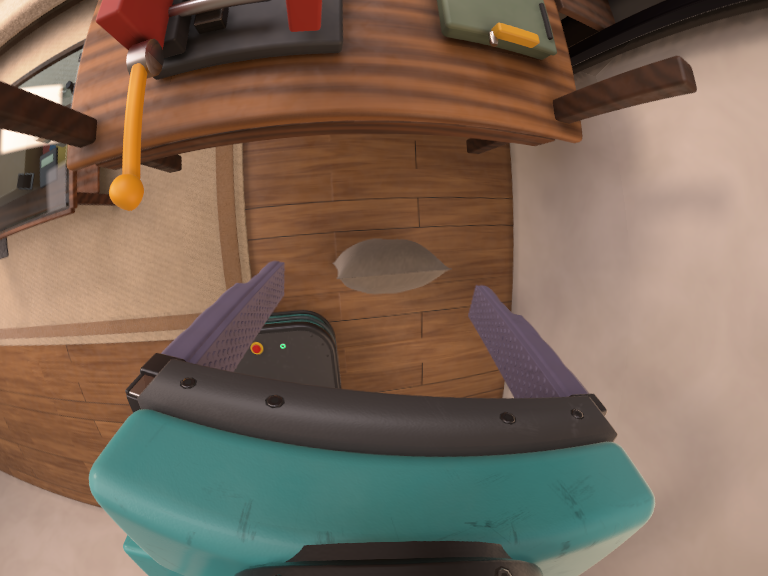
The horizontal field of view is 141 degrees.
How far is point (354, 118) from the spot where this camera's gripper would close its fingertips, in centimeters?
38.9

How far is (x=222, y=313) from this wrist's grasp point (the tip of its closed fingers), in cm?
10.9

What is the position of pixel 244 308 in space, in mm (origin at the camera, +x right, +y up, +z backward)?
(-64, -9, -134)

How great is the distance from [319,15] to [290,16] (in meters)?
0.04

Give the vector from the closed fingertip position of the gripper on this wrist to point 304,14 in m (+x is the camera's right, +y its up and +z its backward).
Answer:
(-0.099, 0.353, -0.077)

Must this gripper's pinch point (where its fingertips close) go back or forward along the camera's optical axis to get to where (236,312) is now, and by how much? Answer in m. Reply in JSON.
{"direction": "back", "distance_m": 0.081}

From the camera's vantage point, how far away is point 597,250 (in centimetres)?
92.8

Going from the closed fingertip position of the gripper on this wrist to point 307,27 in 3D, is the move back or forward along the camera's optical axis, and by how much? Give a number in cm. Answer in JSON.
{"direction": "forward", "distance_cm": 10.9}

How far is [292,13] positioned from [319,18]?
0.129ft

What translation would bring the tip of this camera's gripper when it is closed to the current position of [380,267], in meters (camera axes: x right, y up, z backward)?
(-0.008, 0.066, -0.779)

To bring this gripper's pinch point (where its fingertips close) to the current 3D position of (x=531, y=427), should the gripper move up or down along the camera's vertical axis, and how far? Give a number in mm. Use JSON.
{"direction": "down", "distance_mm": 34}

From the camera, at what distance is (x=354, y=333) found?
1398 millimetres

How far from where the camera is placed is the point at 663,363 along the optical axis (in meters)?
0.66

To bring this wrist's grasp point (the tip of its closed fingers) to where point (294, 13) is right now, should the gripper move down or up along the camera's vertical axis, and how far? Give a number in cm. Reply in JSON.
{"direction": "up", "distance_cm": 35.1}

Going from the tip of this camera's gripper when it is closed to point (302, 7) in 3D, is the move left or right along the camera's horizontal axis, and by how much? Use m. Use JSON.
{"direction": "left", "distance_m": 0.098}

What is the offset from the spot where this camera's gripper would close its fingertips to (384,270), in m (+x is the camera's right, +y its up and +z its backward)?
(0.004, 0.056, -0.776)

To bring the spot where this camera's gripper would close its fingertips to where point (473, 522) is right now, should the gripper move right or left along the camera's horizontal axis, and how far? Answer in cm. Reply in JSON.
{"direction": "right", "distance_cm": 1.9}

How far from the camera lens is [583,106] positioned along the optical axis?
17.17 inches

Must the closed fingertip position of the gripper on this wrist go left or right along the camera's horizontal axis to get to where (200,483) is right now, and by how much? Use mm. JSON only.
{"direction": "left", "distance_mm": 30}

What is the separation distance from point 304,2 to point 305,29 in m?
0.07
